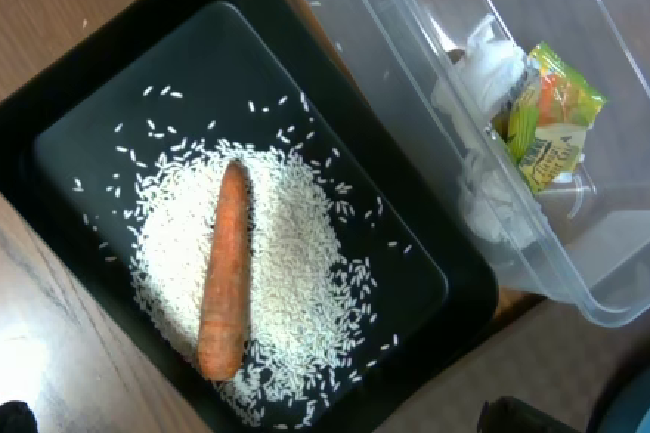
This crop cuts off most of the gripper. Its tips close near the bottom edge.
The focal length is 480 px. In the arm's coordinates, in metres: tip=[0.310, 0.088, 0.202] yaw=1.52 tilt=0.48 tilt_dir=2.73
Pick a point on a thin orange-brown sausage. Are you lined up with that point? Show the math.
Thin orange-brown sausage: at (222, 271)
Spot straight below the gripper: (192, 306)
Gap right in the picture ~ 0.016 m
Gap up in the picture ~ 0.023 m
Picture right, in the arm's axes = (cos(yaw), sin(yaw)) = (cos(1.52), sin(1.52)) = (0.051, 0.999)
Picture up, in the arm's axes = (-sin(yaw), cos(yaw)) = (-0.999, 0.051)
Move = gap right * picture right + gap up * picture up = 0.016 * (0.051, 0.999) + 0.023 * (-0.999, 0.051) = (-0.022, 0.017) m
Goal = tip + move = (0.310, 0.088) + (-0.022, 0.017) = (0.288, 0.105) m
Length of the move = sqrt((-0.022)**2 + 0.017**2) = 0.028 m
Lined up (within 0.02 m)? 0.028 >= 0.02, so no
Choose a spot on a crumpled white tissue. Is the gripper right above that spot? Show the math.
Crumpled white tissue: at (489, 212)
Spot straight below the gripper: (192, 306)
Gap right in the picture ~ 0.167 m
Gap up in the picture ~ 0.060 m
Picture right, in the arm's axes = (cos(yaw), sin(yaw)) = (cos(1.52), sin(1.52)) = (0.051, 0.999)
Picture up, in the arm's axes = (-sin(yaw), cos(yaw)) = (-0.999, 0.051)
Move = gap right * picture right + gap up * picture up = 0.167 * (0.051, 0.999) + 0.060 * (-0.999, 0.051) = (-0.051, 0.170) m
Goal = tip + move = (0.310, 0.088) + (-0.051, 0.170) = (0.259, 0.258) m
Length of the move = sqrt((-0.051)**2 + 0.170**2) = 0.177 m
Lined up (within 0.02 m)? 0.177 >= 0.02, so no
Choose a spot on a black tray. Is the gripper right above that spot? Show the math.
Black tray: at (16, 123)
Spot straight below the gripper: (192, 306)
Gap right in the picture ~ -0.099 m
Gap up in the picture ~ 0.103 m
Picture right, in the arm's axes = (cos(yaw), sin(yaw)) = (cos(1.52), sin(1.52)) = (0.051, 0.999)
Picture up, in the arm's axes = (-sin(yaw), cos(yaw)) = (-0.999, 0.051)
Move = gap right * picture right + gap up * picture up = -0.099 * (0.051, 0.999) + 0.103 * (-0.999, 0.051) = (-0.108, -0.094) m
Goal = tip + move = (0.310, 0.088) + (-0.108, -0.094) = (0.202, -0.006) m
Length of the move = sqrt((-0.108)**2 + (-0.094)**2) = 0.143 m
Lined up (within 0.02 m)? 0.143 >= 0.02, so no
